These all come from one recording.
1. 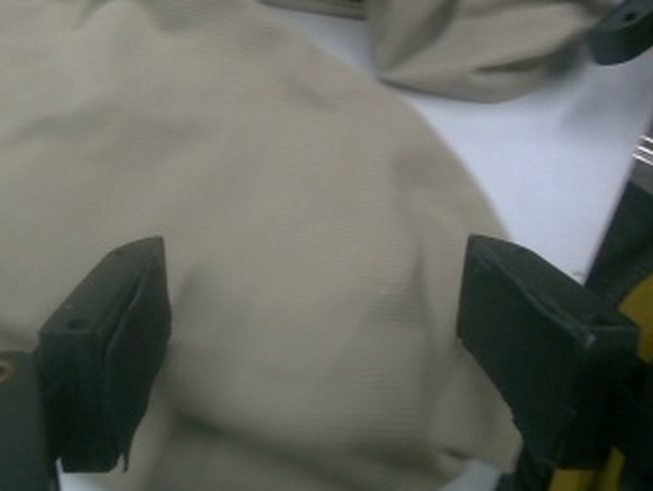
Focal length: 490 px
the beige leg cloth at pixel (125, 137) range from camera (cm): 15.8
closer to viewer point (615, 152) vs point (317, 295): point (317, 295)
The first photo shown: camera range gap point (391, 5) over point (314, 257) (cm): 4.8
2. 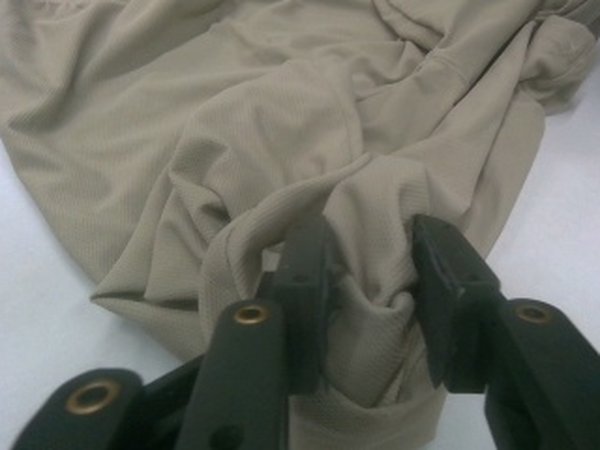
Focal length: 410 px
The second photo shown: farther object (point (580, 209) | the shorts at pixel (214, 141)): point (580, 209)
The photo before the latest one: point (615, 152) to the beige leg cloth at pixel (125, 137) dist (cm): 18.2
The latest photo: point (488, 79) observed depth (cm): 20.2
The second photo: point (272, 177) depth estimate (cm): 15.1
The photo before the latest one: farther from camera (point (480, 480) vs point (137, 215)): point (137, 215)
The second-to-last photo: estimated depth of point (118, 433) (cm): 6.9
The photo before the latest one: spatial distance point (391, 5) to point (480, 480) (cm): 16.8
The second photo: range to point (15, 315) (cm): 14.7
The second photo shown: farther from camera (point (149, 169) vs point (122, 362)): point (149, 169)
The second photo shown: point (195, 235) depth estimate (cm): 14.0
